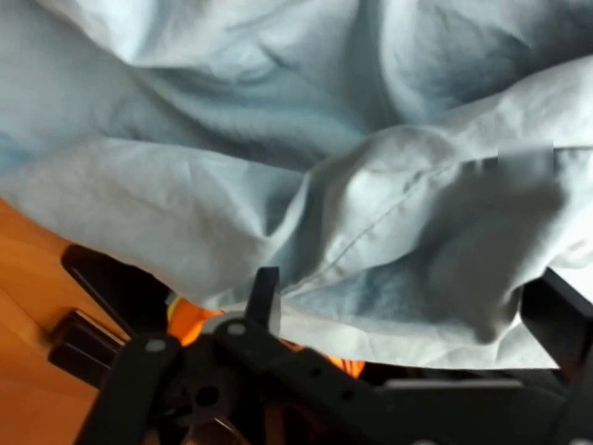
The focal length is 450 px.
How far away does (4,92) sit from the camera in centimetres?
22.0

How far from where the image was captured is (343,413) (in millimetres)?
79

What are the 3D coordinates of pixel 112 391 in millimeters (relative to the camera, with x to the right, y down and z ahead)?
(-37, 34, 94)

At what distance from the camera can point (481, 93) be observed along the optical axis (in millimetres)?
179

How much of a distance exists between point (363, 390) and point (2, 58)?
0.221 m

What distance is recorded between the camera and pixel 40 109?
0.731ft

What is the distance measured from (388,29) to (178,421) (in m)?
0.147

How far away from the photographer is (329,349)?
0.191 m

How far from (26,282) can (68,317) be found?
0.043 m

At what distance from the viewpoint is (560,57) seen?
0.542ft

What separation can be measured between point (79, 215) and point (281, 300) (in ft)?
0.333

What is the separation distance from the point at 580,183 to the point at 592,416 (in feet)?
0.262

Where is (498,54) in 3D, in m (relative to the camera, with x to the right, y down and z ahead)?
(0.077, -0.064, 0.170)

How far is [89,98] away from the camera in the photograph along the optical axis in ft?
0.717

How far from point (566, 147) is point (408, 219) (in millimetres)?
52

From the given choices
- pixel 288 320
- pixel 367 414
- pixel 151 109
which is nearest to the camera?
pixel 367 414

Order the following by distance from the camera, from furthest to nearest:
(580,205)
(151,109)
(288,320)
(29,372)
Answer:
(29,372)
(151,109)
(288,320)
(580,205)

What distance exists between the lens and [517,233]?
139 mm

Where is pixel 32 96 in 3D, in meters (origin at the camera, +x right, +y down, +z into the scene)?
(-0.124, -0.059, 0.221)

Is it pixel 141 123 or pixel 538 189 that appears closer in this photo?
pixel 538 189

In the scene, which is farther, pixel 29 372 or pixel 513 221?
pixel 29 372

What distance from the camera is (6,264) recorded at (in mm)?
352

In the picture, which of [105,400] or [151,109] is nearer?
[105,400]
